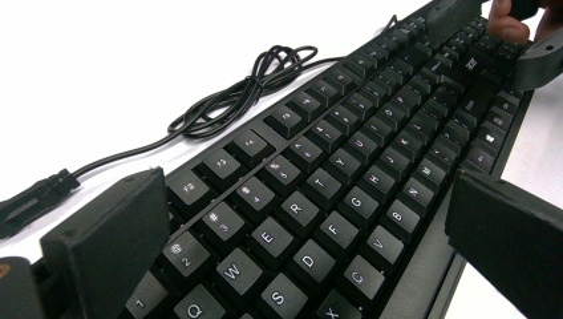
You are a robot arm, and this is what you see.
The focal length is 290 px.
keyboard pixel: (332, 180)
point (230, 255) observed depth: 4.4 inches
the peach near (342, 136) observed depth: no peach in this image
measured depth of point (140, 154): 6.2 inches
